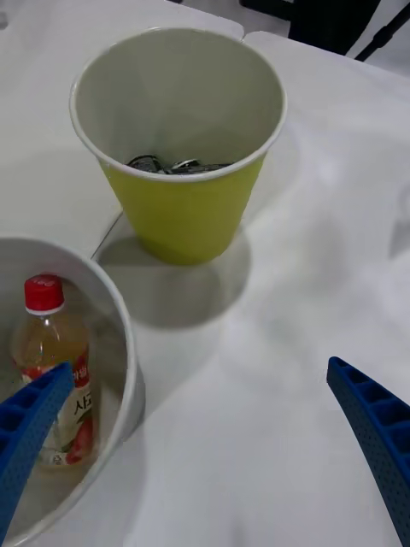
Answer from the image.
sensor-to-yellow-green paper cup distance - 16.3 inches.
